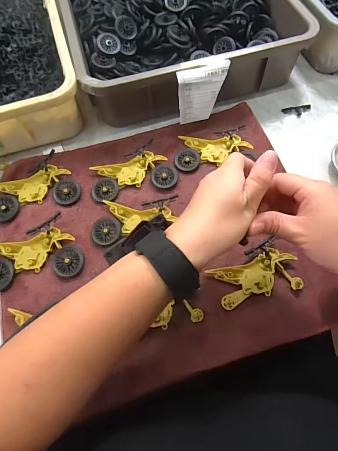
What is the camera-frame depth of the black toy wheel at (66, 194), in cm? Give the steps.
Opposite edges: (52, 192), (81, 192)
True size across the line of sight ≈ 4.1 cm
Size in pixels = 81 − 52 = 29 px
Focal length ≈ 310 px
Distance = focal length × true size ÷ size in pixels = 310 × 4.1 ÷ 29 = 43.8 cm
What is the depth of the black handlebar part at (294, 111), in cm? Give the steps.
Opposite edges: (281, 112), (311, 108)
True size across the line of sight ≈ 4.9 cm
Size in pixels = √((311 − 281)² + (112 − 108)²) = 30 px
Distance = focal length × true size ÷ size in pixels = 310 × 4.9 ÷ 30 = 50.6 cm
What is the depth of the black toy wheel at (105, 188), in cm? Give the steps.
Opposite edges: (91, 189), (120, 189)
True size across the line of sight ≈ 4.0 cm
Size in pixels = 120 − 91 = 29 px
Distance = focal length × true size ÷ size in pixels = 310 × 4.0 ÷ 29 = 42.8 cm
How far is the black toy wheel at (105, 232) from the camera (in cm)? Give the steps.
Opposite edges: (90, 232), (121, 232)
True size across the line of sight ≈ 3.9 cm
Size in pixels = 121 − 90 = 31 px
Distance = focal length × true size ÷ size in pixels = 310 × 3.9 ÷ 31 = 39.0 cm
